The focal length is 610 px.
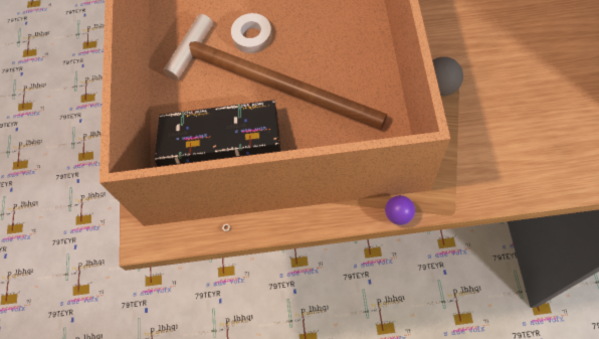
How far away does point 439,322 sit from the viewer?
1.630m

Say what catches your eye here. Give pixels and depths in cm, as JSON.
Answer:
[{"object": "ball", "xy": [447, 74], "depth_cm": 84.4}, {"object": "box", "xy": [217, 133], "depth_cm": 83.1}, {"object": "hammer", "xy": [263, 75], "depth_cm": 89.4}]

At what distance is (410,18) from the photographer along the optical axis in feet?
2.511

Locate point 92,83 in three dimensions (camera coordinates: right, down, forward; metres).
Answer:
(-0.679, -0.281, 1.980)

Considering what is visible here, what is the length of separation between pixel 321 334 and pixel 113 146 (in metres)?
1.067

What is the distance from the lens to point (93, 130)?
1.915m

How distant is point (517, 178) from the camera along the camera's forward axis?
2.748 feet

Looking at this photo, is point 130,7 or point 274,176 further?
point 130,7

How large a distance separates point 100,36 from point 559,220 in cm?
154.3

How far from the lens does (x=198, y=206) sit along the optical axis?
31.41 inches

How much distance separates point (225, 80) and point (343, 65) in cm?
18.1

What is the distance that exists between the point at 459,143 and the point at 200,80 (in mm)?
397

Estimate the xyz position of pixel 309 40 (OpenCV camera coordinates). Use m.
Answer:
(0.015, -0.201, 0.940)

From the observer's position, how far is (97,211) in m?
1.811

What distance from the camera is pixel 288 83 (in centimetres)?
88.5

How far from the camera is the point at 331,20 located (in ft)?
3.121

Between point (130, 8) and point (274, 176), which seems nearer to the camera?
point (274, 176)
